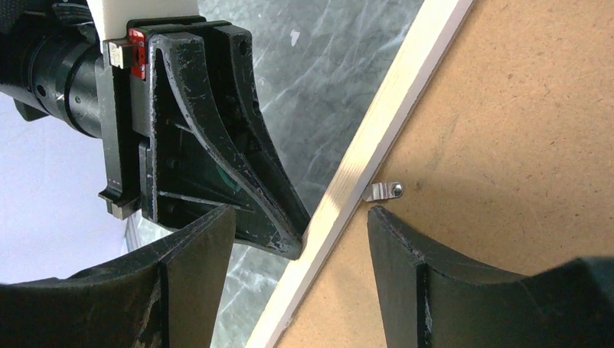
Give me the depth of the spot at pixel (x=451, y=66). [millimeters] 127 mm
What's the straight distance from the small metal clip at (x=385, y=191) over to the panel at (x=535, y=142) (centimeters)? 6.2 cm
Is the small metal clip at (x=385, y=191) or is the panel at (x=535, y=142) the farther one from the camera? The small metal clip
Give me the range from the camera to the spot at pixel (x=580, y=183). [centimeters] 9.4 cm
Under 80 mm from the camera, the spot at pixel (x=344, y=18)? Nope
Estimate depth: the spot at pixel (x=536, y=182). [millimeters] 103 mm
